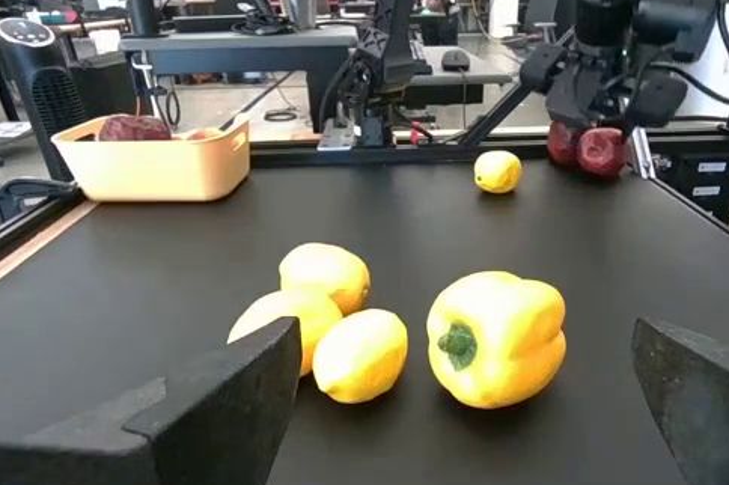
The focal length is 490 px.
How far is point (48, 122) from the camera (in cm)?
127.1
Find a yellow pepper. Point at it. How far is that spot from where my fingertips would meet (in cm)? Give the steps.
Where the fingertips would meet: pixel (471, 337), depth ~ 11.0 cm
Yellow pepper: pixel (497, 338), depth ~ 27.4 cm
Ahead = object depth - fingertip depth = 27.4 - 11.0 = 16.4 cm
Right of the fingertips ~ 3.0 cm
Down from the fingertips ~ 2.9 cm
Total distance = sqrt(ahead**2 + right**2 + down**2) = sqrt(16.4**2 + 3.0**2 + 2.9**2) = 16.9 cm
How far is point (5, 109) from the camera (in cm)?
355.8
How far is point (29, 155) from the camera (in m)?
3.30
